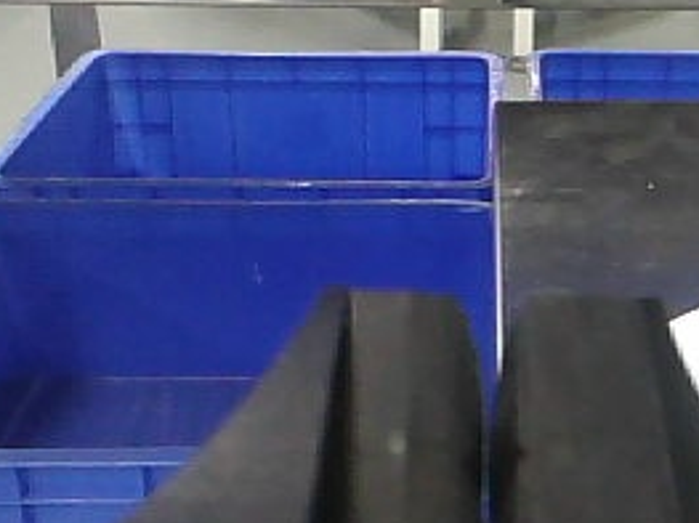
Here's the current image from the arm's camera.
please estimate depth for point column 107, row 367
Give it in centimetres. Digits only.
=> 110
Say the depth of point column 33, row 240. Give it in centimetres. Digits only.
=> 110
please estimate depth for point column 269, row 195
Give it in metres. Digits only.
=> 1.04
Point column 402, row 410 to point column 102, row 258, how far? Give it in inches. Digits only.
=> 39
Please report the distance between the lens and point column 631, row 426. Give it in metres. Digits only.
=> 0.10
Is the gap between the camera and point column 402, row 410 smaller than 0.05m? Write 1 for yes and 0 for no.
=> 0
